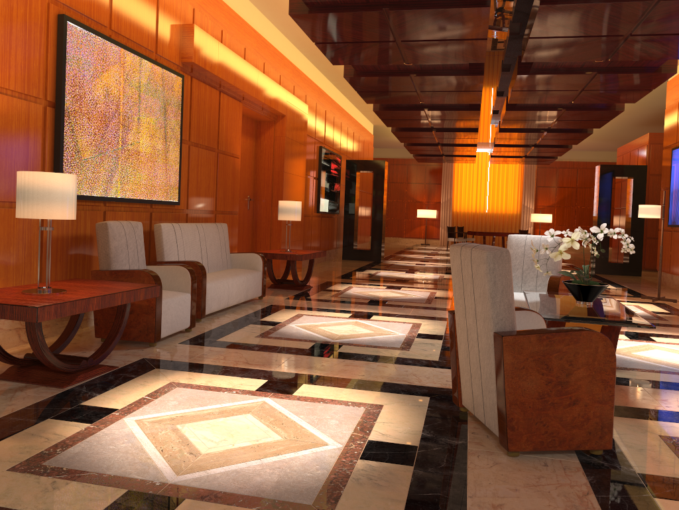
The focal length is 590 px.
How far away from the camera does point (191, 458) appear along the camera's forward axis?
2558mm

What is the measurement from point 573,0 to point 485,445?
4.78m

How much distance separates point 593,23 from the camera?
639cm

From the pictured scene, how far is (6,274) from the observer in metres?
4.25

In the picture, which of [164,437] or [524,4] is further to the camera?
[524,4]

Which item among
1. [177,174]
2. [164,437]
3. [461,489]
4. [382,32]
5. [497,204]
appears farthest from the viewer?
[497,204]

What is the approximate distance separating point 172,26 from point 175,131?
1.14 meters

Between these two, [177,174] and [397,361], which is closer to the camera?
[397,361]

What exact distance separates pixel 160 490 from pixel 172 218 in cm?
462

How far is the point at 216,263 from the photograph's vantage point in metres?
6.86

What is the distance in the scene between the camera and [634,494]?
2.38m

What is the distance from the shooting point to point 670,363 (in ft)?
15.6

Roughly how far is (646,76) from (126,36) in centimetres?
710

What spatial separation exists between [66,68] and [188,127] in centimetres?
221

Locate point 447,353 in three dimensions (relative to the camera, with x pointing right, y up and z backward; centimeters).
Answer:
(88, -99, -478)

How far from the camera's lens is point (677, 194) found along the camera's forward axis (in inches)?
415

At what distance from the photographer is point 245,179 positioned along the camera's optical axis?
31.6ft

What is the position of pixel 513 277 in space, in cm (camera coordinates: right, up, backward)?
(180, -48, -606)

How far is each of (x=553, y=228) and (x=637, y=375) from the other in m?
21.4

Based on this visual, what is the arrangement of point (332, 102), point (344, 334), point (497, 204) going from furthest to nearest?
1. point (497, 204)
2. point (332, 102)
3. point (344, 334)

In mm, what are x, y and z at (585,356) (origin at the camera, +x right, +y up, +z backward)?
(1132, -576, -2700)

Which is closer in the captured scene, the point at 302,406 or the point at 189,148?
the point at 302,406

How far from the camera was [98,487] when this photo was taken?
2.26 meters
